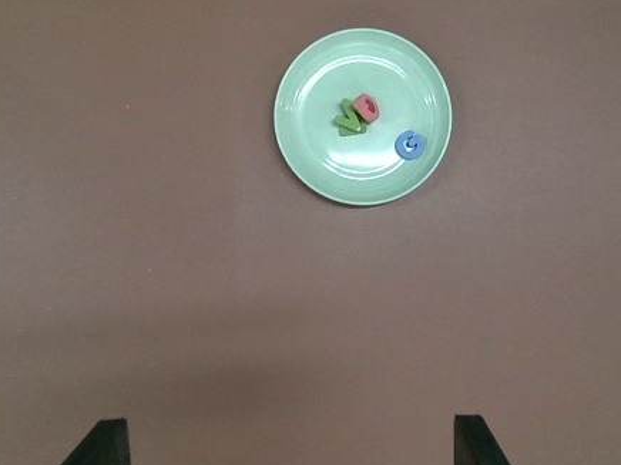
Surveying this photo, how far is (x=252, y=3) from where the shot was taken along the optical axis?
64.2 cm

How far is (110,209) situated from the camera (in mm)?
642

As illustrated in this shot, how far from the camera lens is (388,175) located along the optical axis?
2.054 feet

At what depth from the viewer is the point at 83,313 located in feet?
2.100

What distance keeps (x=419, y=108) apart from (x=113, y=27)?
369mm

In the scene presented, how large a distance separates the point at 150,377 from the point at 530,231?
0.469 meters

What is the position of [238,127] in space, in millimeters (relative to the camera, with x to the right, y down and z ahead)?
(-83, -122, 639)

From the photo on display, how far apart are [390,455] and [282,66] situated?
46.6cm

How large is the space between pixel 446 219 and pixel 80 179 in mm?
425

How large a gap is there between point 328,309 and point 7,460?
40.5 centimetres

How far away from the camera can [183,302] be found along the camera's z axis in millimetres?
637

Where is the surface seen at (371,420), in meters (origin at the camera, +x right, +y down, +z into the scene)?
(0.069, 0.215, 0.629)

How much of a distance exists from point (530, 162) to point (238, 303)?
37.5 cm

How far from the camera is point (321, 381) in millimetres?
632

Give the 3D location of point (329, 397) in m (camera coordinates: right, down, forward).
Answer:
(0.022, 0.189, 0.631)

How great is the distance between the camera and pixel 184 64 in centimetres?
64.2

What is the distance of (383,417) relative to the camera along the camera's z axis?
2.064ft

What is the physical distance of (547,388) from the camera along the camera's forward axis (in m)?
0.624
